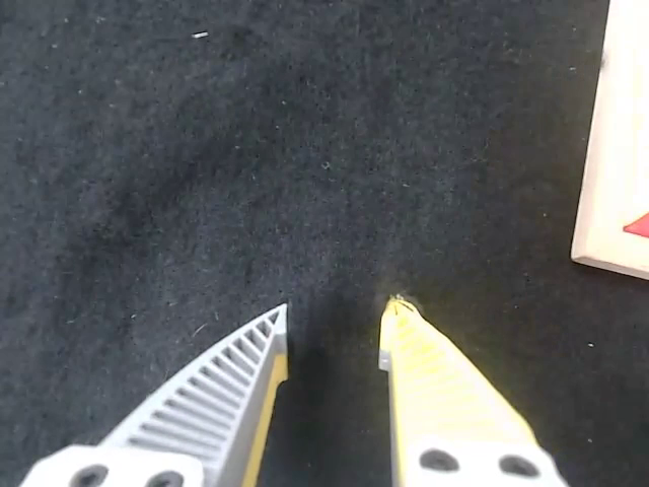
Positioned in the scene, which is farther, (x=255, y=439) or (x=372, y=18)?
(x=372, y=18)

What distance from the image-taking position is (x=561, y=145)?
0.465 ft

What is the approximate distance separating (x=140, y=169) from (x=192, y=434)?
9.2cm

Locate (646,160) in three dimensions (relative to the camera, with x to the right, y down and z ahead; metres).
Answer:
(0.101, -0.023, 0.141)

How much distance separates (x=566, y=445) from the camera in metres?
0.130

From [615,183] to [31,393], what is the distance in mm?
183

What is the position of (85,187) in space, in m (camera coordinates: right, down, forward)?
(-0.071, -0.016, 0.145)

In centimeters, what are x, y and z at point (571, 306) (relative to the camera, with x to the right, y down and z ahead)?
(7.5, 2.0, 13.6)

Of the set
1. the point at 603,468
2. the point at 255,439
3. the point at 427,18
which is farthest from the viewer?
the point at 427,18

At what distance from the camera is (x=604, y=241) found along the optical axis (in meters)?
0.135

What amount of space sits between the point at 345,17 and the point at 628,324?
128mm

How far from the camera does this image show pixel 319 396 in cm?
13.4

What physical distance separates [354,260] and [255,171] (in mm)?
42

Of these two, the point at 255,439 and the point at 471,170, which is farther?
the point at 471,170

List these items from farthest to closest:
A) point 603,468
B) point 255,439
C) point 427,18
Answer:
point 427,18 > point 603,468 > point 255,439

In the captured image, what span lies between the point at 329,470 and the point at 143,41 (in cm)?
14.3

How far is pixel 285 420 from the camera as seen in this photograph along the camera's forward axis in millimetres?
133

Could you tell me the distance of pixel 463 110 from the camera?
0.474ft

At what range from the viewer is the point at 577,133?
0.143 m

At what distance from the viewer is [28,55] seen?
0.153 meters

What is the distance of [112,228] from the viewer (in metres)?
0.143

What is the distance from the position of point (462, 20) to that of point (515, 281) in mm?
85

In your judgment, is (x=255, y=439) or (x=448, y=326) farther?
(x=448, y=326)
